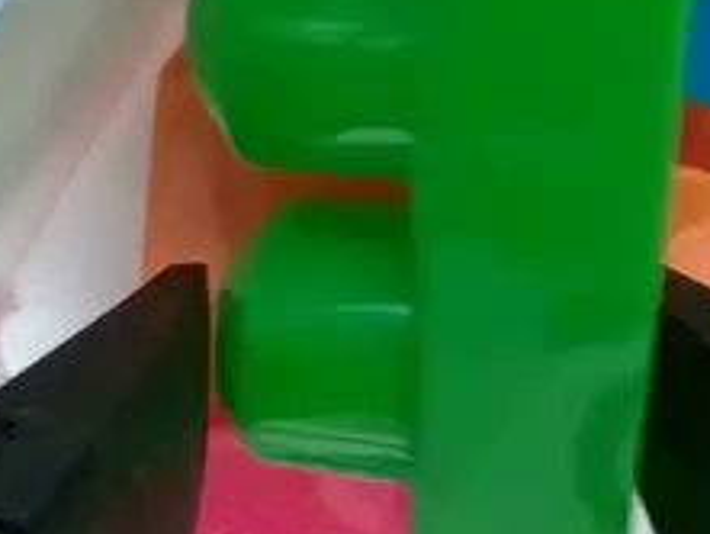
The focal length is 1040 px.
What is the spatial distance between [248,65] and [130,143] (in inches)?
2.80

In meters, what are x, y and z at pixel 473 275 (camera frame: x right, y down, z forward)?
(0.009, 0.000, 0.081)

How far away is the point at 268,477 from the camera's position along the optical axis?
5.06 inches

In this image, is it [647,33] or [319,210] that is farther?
[319,210]

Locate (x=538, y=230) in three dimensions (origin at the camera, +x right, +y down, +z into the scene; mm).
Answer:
(14, -3, 78)

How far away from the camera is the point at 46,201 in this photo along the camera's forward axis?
147 millimetres

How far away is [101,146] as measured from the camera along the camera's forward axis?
0.150 meters

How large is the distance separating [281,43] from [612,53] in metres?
0.025

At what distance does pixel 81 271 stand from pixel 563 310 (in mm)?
99

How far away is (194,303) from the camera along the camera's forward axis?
0.096m

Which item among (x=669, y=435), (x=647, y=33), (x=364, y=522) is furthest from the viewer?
(x=364, y=522)

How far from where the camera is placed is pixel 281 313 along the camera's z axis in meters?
0.090

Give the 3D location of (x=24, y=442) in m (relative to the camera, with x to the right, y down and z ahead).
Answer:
(-0.022, 0.011, 0.070)

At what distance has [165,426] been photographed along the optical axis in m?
0.086

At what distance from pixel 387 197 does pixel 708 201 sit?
34mm

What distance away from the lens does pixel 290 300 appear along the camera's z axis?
9.0cm

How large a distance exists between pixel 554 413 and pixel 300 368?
0.070ft

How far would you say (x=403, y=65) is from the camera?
0.079 metres

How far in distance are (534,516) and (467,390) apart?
0.013m

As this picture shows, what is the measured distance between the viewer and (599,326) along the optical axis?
0.081 meters

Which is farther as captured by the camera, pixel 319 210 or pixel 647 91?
pixel 319 210

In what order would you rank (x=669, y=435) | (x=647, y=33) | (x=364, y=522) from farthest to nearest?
(x=364, y=522) > (x=669, y=435) > (x=647, y=33)

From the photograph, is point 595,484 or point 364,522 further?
point 364,522
